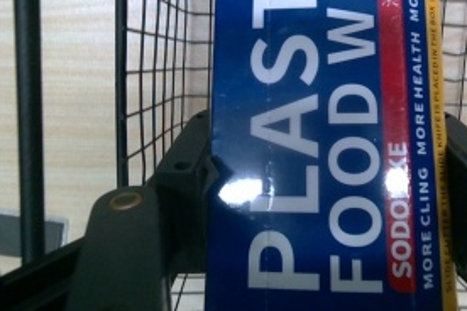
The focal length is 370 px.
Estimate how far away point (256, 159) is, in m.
0.067
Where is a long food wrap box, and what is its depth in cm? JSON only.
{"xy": [330, 242], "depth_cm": 6.5}
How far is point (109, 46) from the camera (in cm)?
18.4
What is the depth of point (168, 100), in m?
0.182
